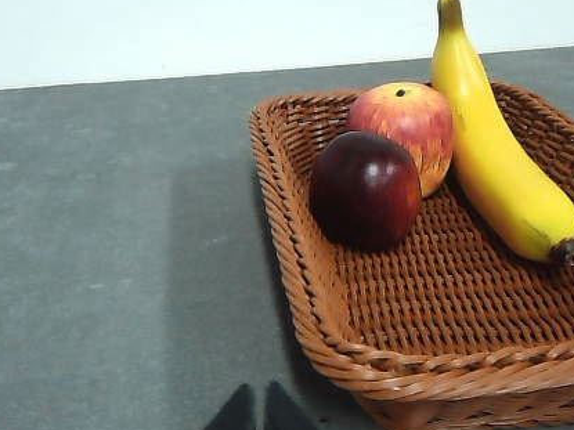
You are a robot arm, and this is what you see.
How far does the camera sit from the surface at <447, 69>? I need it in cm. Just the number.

41.7

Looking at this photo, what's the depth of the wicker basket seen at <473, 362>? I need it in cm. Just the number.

21.0

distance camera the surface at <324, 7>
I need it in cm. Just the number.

67.9

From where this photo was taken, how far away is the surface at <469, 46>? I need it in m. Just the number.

0.418

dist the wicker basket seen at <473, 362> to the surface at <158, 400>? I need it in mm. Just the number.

142

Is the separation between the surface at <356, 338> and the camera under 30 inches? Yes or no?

yes

